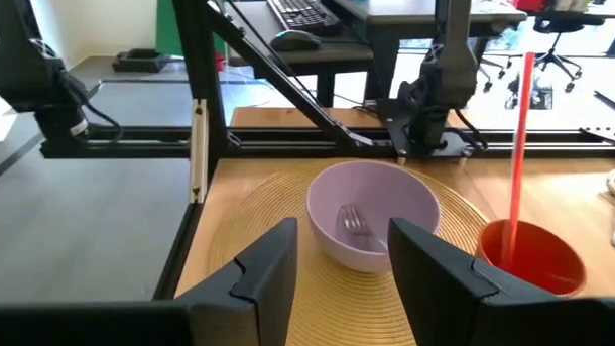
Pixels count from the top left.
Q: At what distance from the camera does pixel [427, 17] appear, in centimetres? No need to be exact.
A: About 78 cm.
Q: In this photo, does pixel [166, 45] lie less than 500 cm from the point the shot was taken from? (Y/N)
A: Y.
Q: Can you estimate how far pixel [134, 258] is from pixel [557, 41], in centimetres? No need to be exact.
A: About 381 cm.
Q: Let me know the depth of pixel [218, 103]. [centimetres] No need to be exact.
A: About 49 cm.
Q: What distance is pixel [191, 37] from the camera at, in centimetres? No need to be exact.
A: About 43 cm.
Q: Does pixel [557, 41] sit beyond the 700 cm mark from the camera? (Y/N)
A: N.
